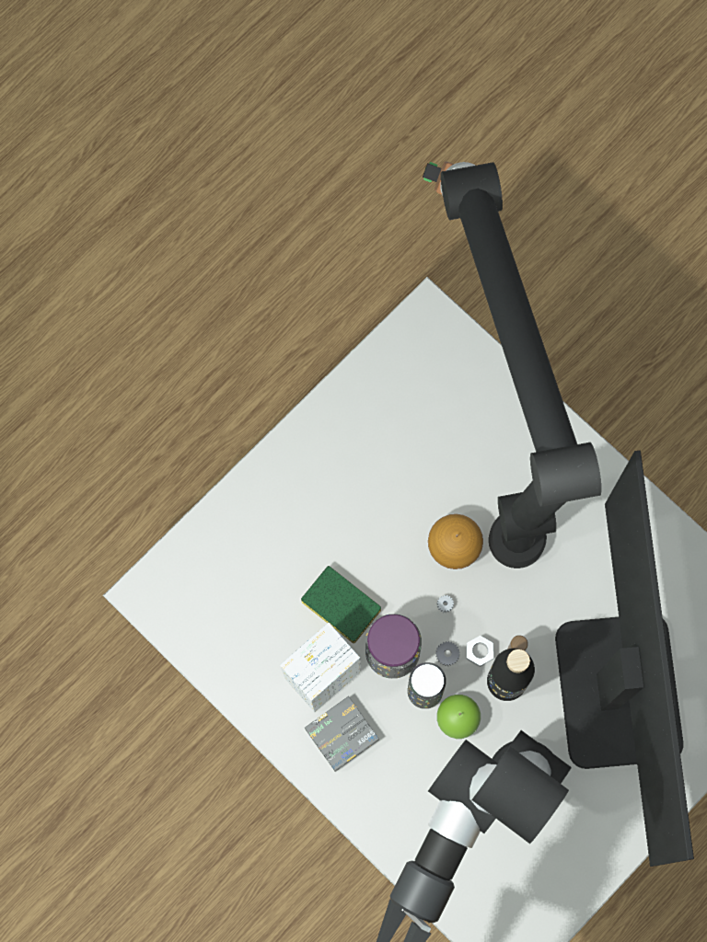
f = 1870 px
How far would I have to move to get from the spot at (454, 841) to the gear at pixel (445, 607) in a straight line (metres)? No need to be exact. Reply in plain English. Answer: Straight-line distance, the spot at (454, 841) to the gear at pixel (445, 607): 0.5 m.
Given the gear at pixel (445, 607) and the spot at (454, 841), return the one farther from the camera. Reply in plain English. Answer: Comparing how far the gear at pixel (445, 607) and the spot at (454, 841) are from the camera, the farther is the gear at pixel (445, 607).
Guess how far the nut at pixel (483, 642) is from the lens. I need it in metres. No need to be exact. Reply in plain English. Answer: The camera sees the nut at pixel (483, 642) at a depth of 2.8 m.
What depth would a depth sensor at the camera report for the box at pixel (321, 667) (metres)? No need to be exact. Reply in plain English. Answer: The box at pixel (321, 667) lies at roughly 2.6 m from the camera.
